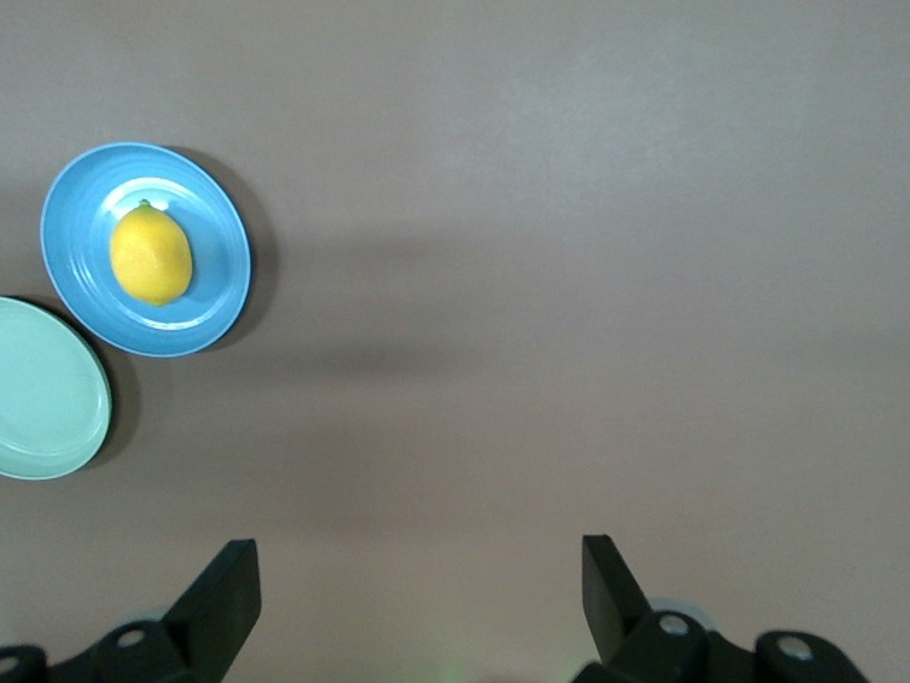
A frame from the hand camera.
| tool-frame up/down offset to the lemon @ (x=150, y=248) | 4 in up |
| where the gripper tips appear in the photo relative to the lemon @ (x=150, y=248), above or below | below |
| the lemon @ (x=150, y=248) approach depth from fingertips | 13 in |
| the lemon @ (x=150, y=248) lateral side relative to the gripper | left |
